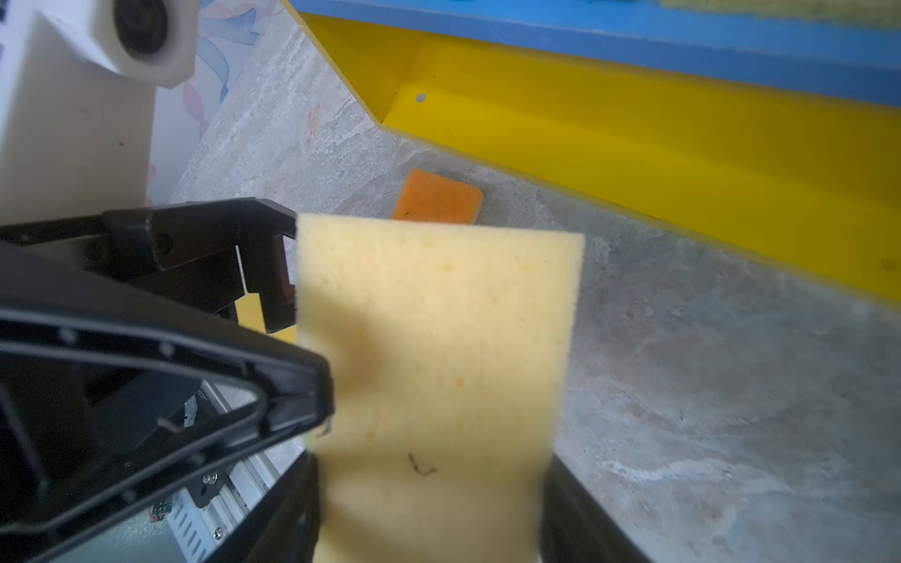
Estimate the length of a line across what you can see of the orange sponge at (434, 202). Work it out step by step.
Actual size ~ 7.0 cm
Edges: (401, 192), (477, 215)
Size in pixels = sqrt((477 - 401)**2 + (215 - 192)**2) = 79 px
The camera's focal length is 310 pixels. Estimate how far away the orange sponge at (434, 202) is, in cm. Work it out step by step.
Distance from the camera = focal length * actual size / size in pixels = 310 * 7.0 / 79 = 27.5 cm
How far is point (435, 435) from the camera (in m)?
0.080
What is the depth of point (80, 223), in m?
0.105
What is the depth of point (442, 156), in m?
0.308
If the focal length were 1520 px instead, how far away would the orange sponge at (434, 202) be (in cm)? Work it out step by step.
Distance from the camera = focal length * actual size / size in pixels = 1520 * 7.0 / 79 = 134.7 cm
